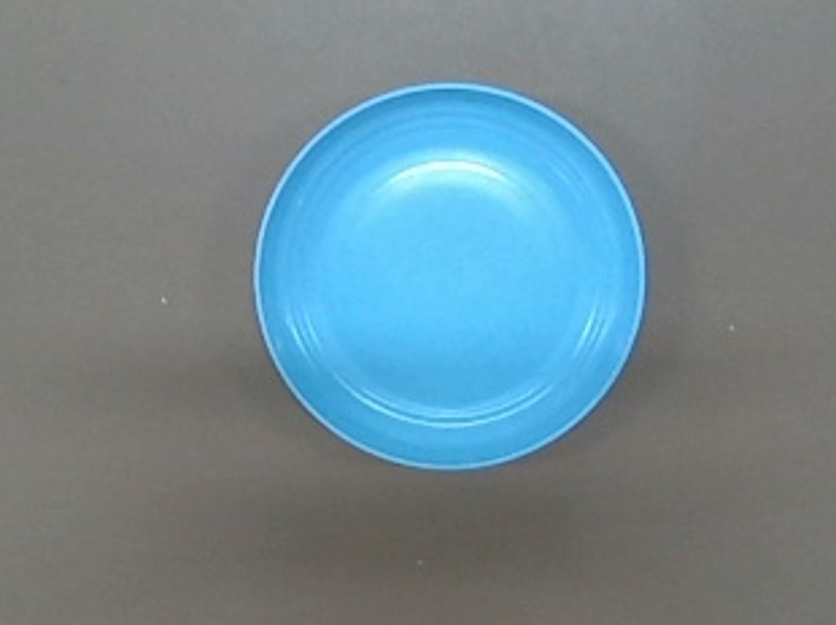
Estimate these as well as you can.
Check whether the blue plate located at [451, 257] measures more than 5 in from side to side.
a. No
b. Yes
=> b.
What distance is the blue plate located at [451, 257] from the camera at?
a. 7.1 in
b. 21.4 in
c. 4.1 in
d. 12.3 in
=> b.
